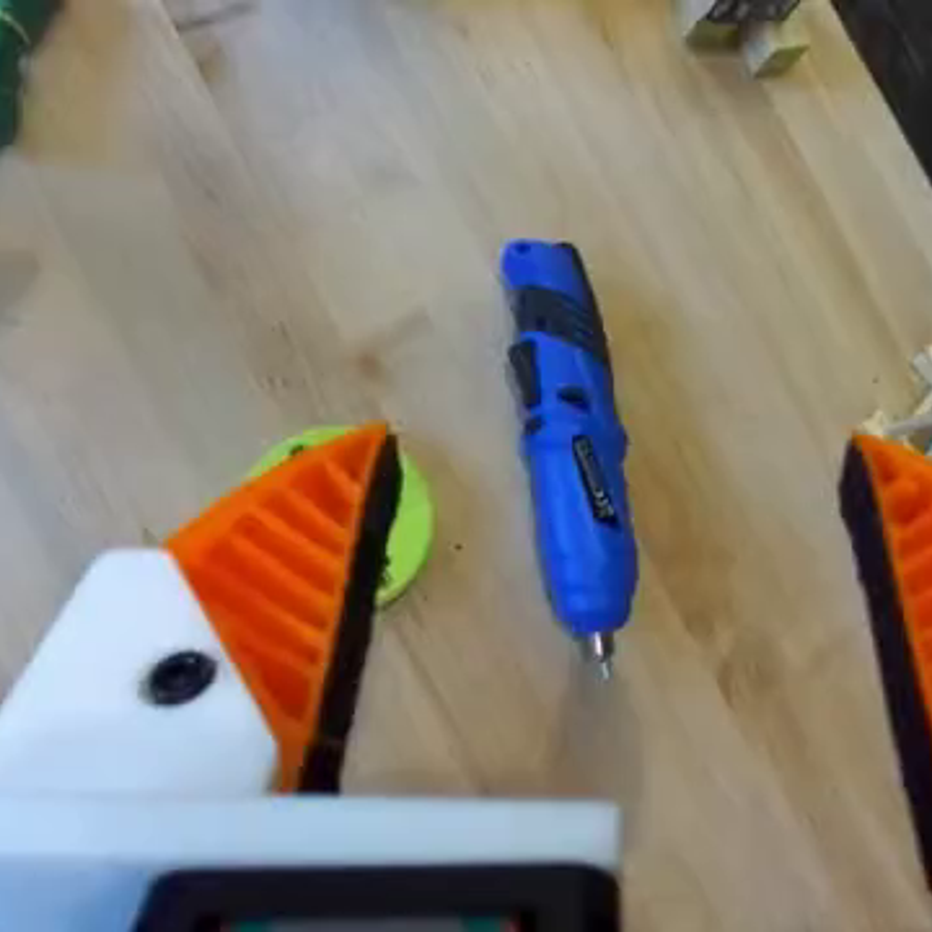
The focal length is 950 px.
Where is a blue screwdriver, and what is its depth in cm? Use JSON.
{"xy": [560, 425], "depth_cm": 46.7}
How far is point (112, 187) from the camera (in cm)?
45.8
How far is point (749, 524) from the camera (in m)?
0.538
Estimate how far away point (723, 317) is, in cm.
56.3
